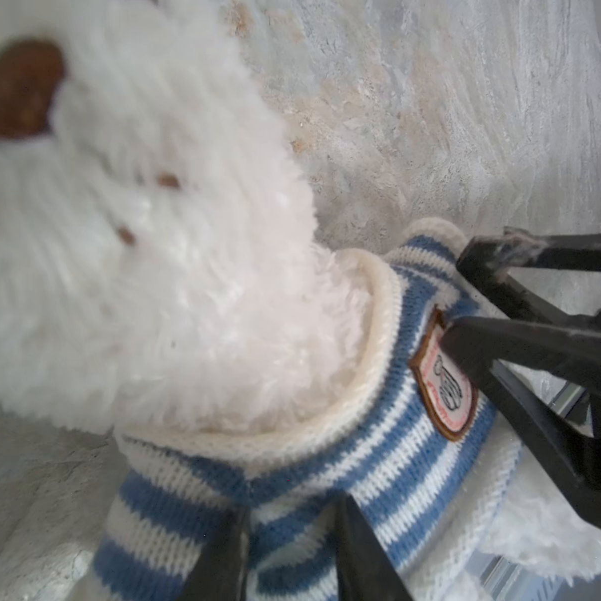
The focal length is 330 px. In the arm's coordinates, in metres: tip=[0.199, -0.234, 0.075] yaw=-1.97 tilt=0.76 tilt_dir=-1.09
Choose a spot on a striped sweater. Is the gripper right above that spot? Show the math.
Striped sweater: at (425, 485)
Going straight down, the gripper lands at: (287, 514)
Error right in the picture ≈ 0.036 m
Error up in the picture ≈ 0.005 m
Picture right, in the arm's axes = (cos(yaw), sin(yaw)) = (cos(-1.97), sin(-1.97)) = (-0.389, -0.921)
Picture up, in the arm's axes = (-sin(yaw), cos(yaw)) = (0.921, -0.389)
Move = error right × picture right + error up × picture up = 0.036 × (-0.389, -0.921) + 0.005 × (0.921, -0.389) = (-0.009, -0.035) m
Goal = tip + move = (0.199, -0.234) + (-0.009, -0.035) = (0.190, -0.269) m
Distance to move = √((-0.009)² + (-0.035)²) = 0.036 m
Lined up (within 0.02 m)? 0.036 ≥ 0.02, so no
